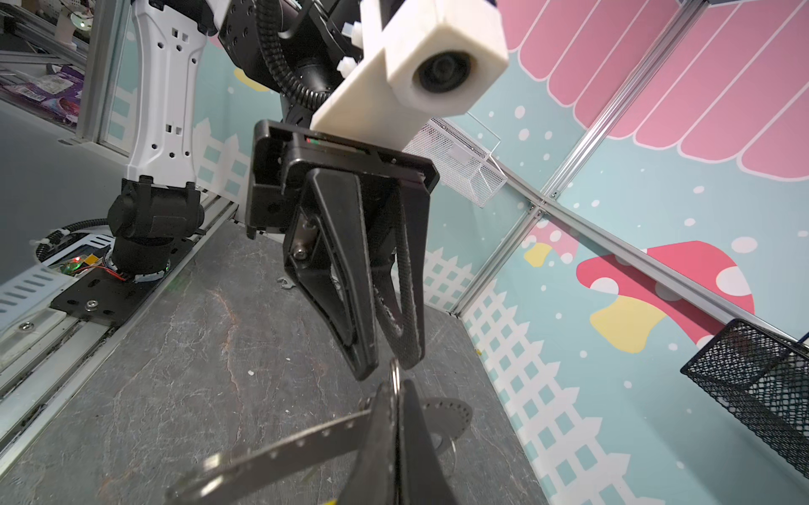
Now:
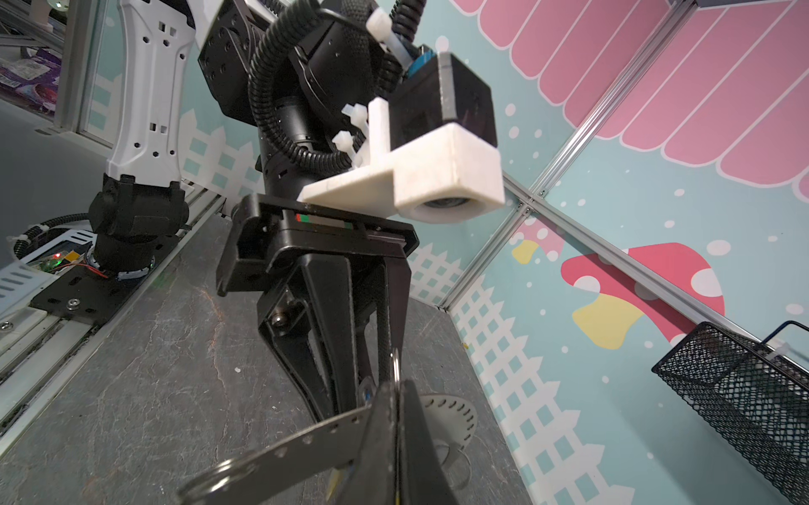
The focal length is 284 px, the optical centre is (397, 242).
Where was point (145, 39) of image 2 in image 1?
[160, 45]
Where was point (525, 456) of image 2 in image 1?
[545, 466]
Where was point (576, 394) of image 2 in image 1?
[597, 401]
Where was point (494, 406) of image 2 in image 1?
[510, 414]
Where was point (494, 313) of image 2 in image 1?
[508, 318]
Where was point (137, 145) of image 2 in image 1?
[154, 147]
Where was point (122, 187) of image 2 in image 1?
[141, 188]
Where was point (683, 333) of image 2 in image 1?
[710, 335]
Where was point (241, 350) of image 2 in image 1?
[254, 353]
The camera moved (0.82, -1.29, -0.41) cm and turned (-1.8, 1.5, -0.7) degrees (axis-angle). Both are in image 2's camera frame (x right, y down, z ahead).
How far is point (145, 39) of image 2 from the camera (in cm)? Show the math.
Same point in image 1: (160, 45)
Lens distortion: small, but non-square pixels can throw off triangulation
Depth: about 32.1 cm
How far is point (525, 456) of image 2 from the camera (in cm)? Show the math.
Same point in image 1: (545, 466)
Lens distortion: small, but non-square pixels can throw off triangulation
Depth: about 59.8 cm
